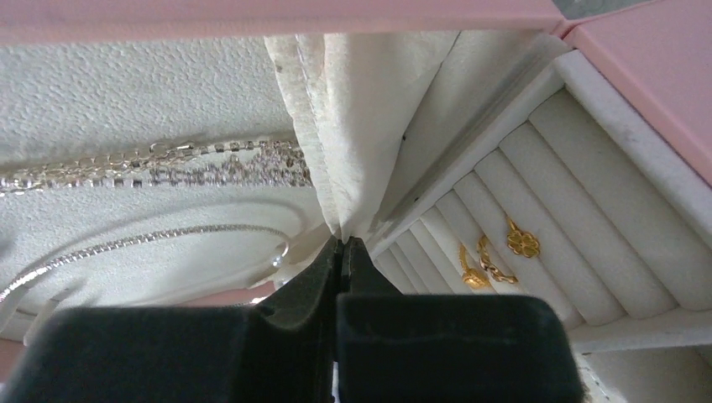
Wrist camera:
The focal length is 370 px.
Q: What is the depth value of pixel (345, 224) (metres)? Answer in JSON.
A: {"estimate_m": 0.128}
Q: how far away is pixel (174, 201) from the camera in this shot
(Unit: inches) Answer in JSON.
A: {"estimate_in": 4.6}
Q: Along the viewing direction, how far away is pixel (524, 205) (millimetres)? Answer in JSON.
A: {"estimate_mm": 111}
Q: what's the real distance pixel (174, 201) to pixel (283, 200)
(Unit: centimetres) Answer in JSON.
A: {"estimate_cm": 3.7}
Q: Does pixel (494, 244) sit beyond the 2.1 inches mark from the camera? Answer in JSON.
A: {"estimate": true}
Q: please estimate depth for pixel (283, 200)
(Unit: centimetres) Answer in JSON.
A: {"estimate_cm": 13.6}
